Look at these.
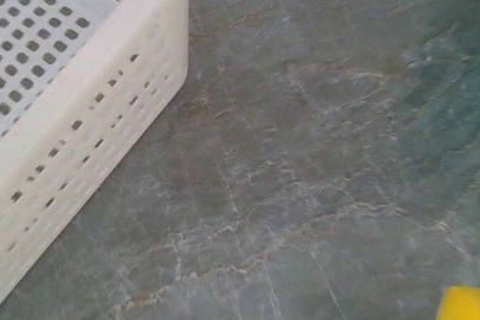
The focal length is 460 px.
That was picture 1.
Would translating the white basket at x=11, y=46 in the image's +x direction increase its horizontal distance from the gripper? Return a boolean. false
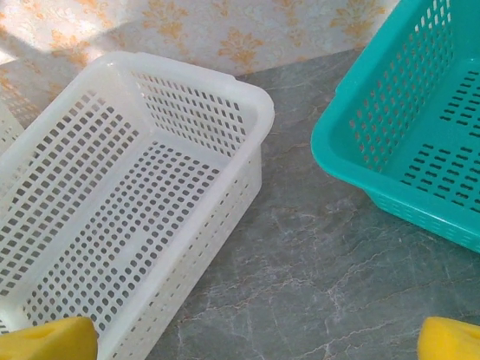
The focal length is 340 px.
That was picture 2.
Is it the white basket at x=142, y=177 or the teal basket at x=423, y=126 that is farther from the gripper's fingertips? white basket
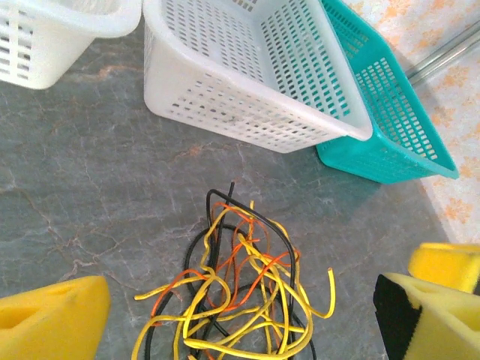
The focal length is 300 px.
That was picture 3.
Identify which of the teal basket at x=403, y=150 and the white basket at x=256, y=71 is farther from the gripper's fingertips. white basket
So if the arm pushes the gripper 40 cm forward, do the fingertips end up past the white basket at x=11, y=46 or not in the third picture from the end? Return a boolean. true
